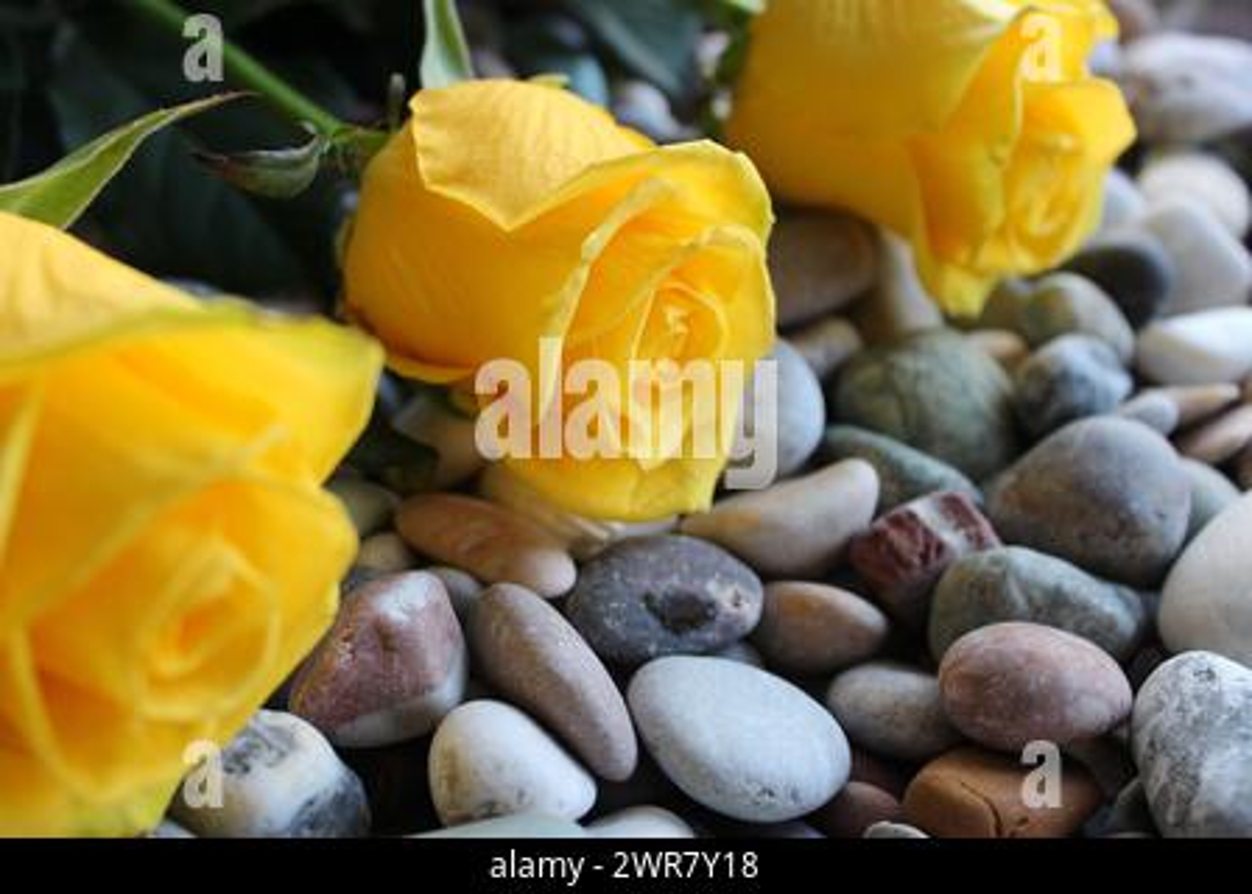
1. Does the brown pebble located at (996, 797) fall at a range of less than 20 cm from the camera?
No
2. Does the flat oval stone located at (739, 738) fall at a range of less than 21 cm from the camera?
No
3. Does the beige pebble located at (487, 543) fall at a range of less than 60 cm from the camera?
Yes
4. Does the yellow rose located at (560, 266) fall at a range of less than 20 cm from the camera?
No
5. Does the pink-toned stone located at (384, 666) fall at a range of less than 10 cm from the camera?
No
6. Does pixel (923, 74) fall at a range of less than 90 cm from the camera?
Yes
